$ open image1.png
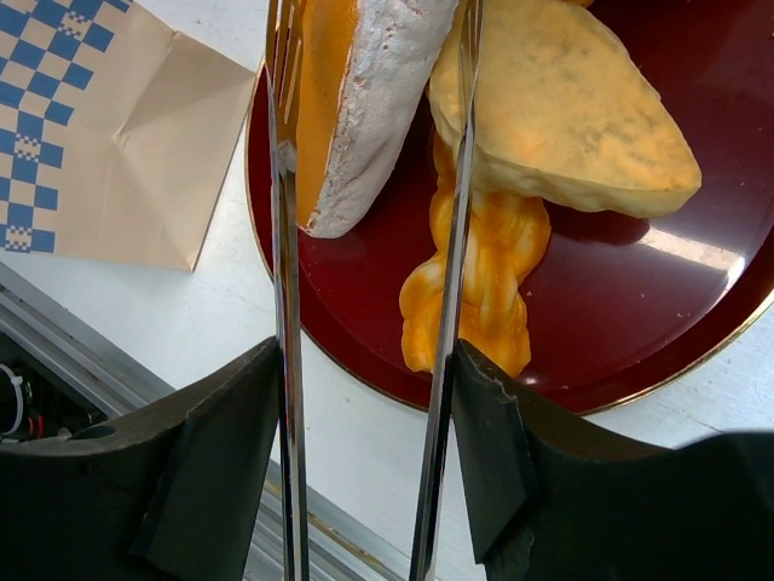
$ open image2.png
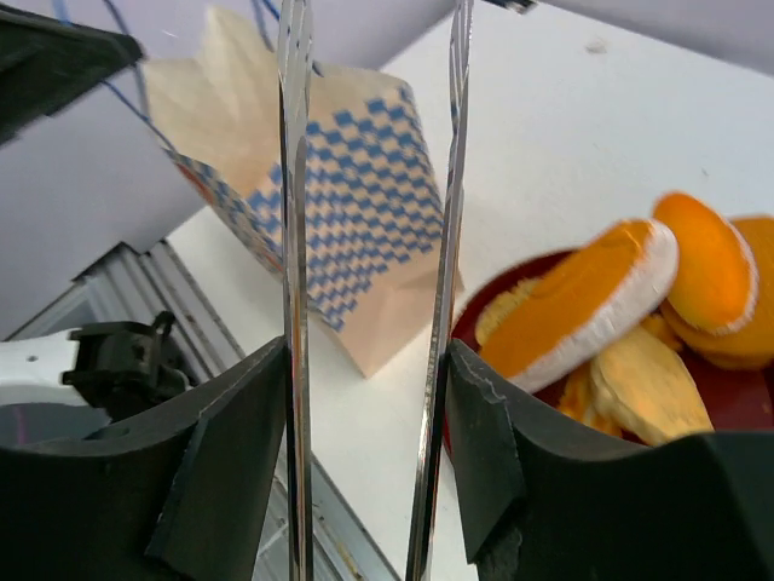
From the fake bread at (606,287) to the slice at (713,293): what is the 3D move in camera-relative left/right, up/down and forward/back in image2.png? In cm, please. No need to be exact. right by 7 centimetres, down by 0 centimetres, back by 2 centimetres
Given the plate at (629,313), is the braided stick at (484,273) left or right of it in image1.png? left
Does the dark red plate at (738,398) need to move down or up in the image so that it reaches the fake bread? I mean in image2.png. up
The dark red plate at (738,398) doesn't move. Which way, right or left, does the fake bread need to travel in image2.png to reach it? right
